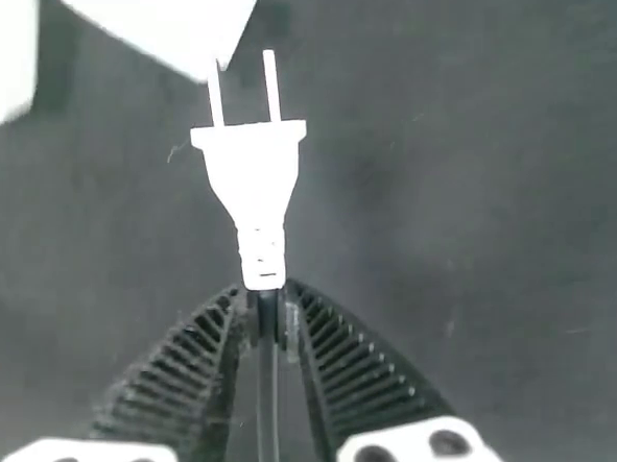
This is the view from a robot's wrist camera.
In this image, which is closer: the white two-prong plug located at 250,175 or the spot at 0,178? Answer: the white two-prong plug located at 250,175
Tell me the distance from the viewpoint to the spot at 438,160. Answer: 6.8 inches
distance from the white plastic outlet socket located at 162,23 to the white two-prong plug located at 250,175? Answer: 2.2 inches
